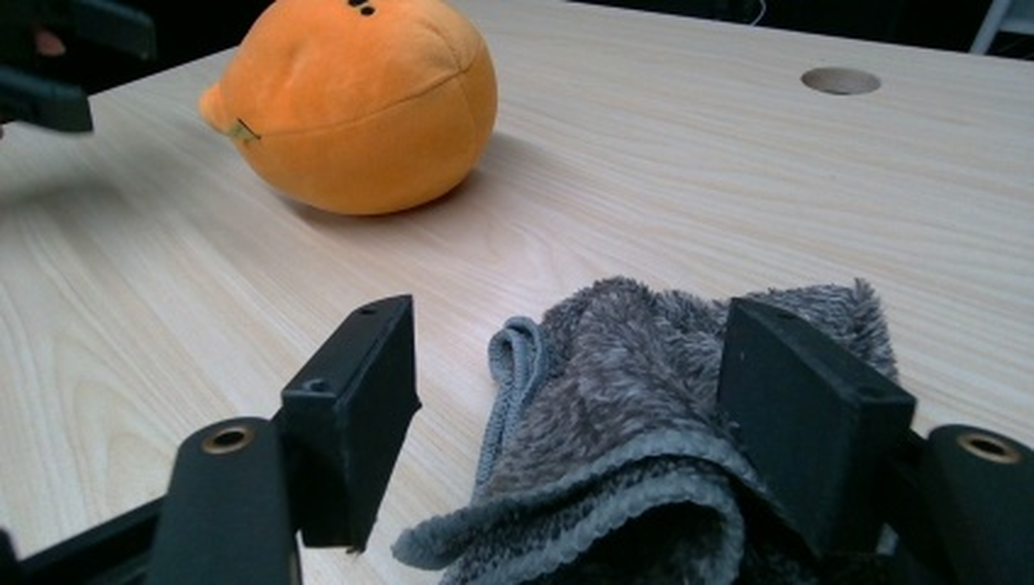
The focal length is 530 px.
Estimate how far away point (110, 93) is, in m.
0.500
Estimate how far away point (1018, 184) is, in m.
0.257
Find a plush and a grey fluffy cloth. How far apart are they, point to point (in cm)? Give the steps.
Plush: at (349, 101), depth ≈ 23.1 cm
Grey fluffy cloth: at (623, 498), depth ≈ 8.0 cm
Offset across the image ≈ 14.5 cm
Depth offset = 23.1 − 8.0 = 15.1 cm
Distance = √(offset across the image² + depth offset²) = √(14.5² + 15.1²) = 20.9 cm
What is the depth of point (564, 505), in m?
0.085
